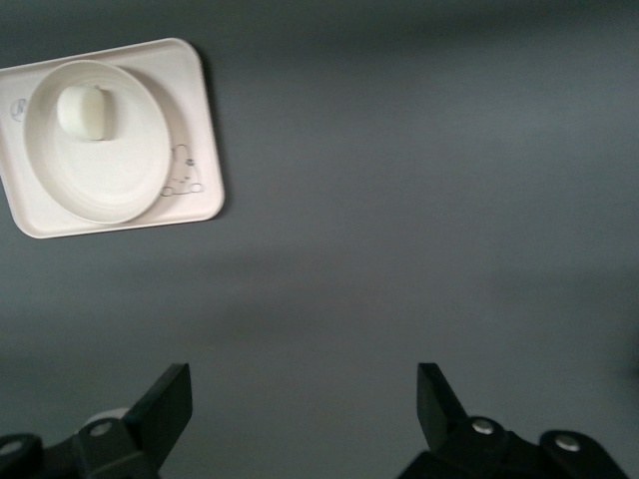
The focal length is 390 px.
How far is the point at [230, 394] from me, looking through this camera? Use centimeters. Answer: 56.6 cm
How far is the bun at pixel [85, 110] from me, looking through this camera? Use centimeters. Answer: 45.6 cm
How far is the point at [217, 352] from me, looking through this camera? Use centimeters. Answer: 55.2 cm
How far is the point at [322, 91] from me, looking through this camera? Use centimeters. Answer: 45.7 cm
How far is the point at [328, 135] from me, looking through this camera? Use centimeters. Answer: 46.7 cm
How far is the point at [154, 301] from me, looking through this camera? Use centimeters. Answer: 54.6 cm
